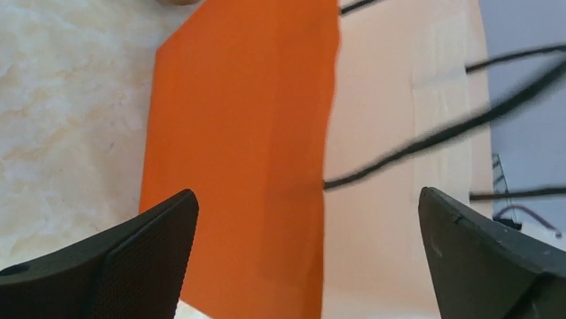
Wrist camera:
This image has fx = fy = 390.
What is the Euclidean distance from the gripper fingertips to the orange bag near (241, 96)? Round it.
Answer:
about 0.09 meters
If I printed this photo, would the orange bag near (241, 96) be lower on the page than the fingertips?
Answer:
no
